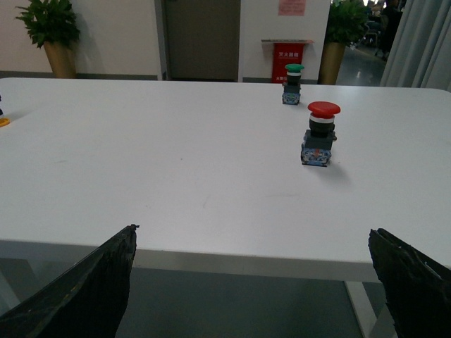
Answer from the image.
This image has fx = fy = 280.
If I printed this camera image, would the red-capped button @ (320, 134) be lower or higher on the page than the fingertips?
higher
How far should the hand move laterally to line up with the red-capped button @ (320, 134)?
right: 4.3 inches
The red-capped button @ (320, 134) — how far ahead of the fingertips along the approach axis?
roughly 9.9 inches
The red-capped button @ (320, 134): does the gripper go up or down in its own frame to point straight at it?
down
